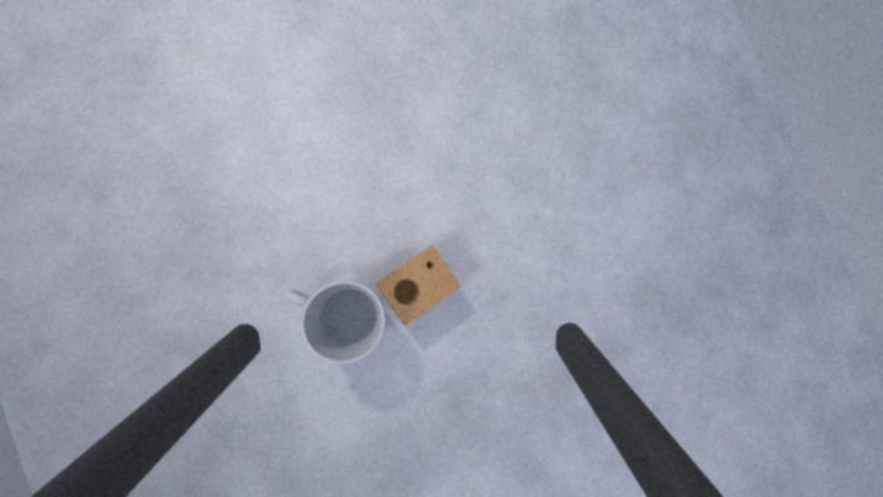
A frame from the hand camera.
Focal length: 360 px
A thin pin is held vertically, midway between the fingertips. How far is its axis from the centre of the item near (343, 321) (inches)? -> 1.7
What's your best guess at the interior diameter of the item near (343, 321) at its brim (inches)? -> 2.9
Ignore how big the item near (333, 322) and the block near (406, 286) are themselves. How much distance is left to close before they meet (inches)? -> 0.4
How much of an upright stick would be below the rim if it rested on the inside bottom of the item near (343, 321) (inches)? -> 3.0
